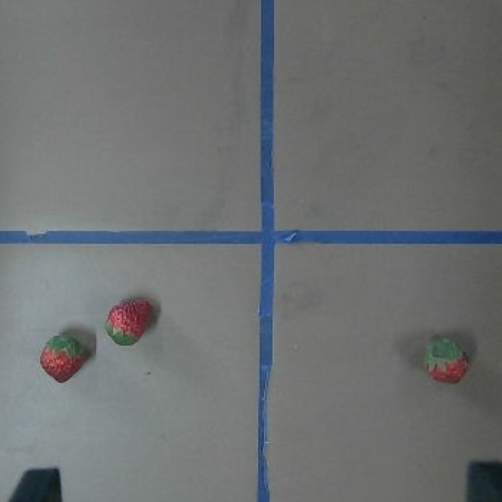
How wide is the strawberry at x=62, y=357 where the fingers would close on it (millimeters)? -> 32 mm
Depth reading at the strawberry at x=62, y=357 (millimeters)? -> 503 mm
